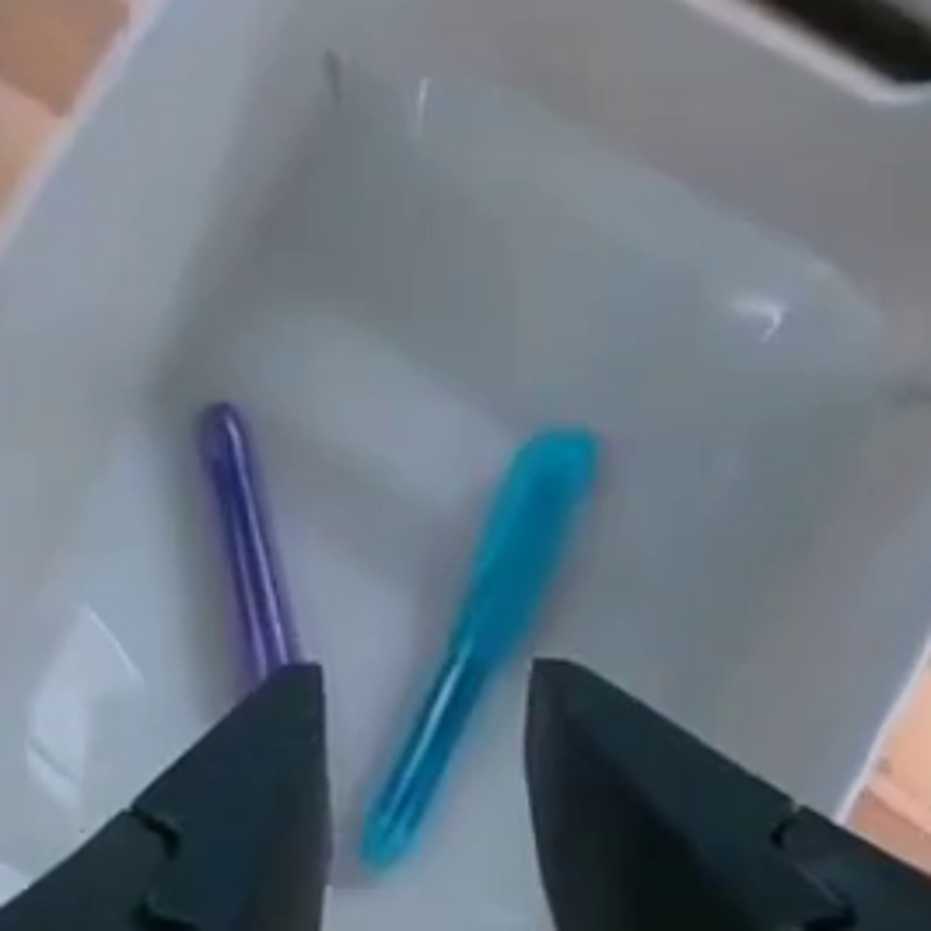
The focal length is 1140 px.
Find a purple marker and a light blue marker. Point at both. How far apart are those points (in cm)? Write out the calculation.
Purple marker: pixel (236, 547), depth ~ 21.3 cm
Light blue marker: pixel (481, 638), depth ~ 21.1 cm
Difference in the image plane ~ 4.9 cm
Depth difference = 21.3 - 21.1 = 0.2 cm
Straight-line distance = sqrt(difference in the image plane**2 + depth difference**2) = sqrt(4.9**2 + 0.2**2) = 4.9 cm
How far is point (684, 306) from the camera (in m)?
0.219
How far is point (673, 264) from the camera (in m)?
0.220
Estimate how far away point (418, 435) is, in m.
0.219
